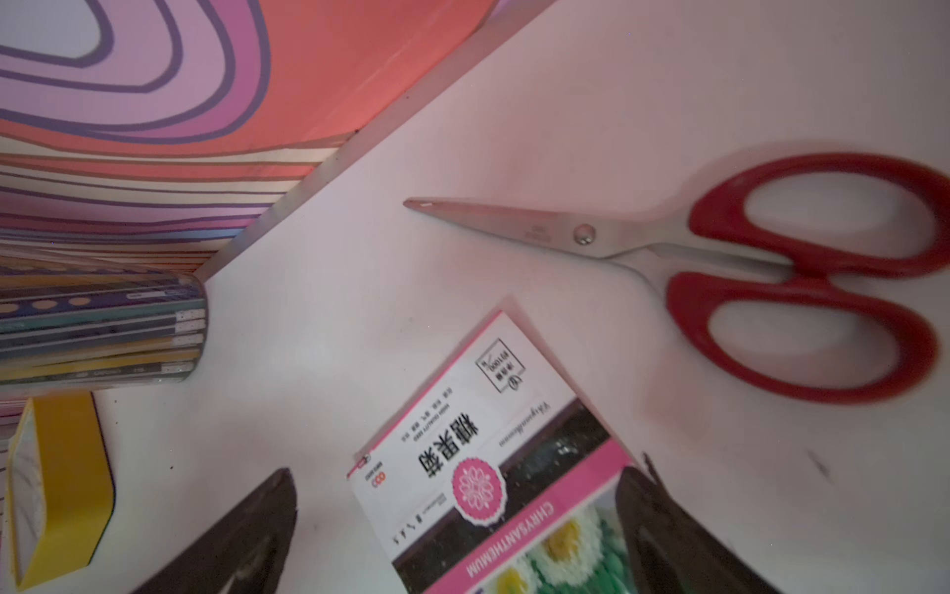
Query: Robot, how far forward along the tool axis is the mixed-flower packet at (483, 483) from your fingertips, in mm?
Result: 30 millimeters
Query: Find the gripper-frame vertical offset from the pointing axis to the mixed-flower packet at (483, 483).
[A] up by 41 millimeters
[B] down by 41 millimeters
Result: [B]
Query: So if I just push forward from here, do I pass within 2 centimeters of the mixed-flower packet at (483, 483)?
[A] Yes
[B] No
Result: [B]
